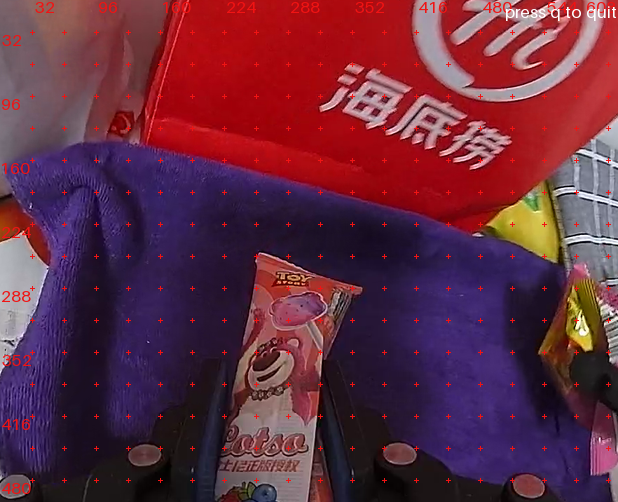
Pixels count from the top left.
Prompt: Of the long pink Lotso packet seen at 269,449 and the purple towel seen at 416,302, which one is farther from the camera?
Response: purple towel

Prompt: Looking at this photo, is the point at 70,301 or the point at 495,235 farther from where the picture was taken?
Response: point at 495,235

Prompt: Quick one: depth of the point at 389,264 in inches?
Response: 9.4

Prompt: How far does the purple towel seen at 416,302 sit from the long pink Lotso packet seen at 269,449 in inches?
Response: 6.6

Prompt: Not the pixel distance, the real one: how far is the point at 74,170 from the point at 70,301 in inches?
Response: 2.0

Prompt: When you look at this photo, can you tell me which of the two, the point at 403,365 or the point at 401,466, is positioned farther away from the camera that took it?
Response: point at 403,365

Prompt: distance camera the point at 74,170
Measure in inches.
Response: 5.6

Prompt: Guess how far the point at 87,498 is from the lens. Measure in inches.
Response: 2.2

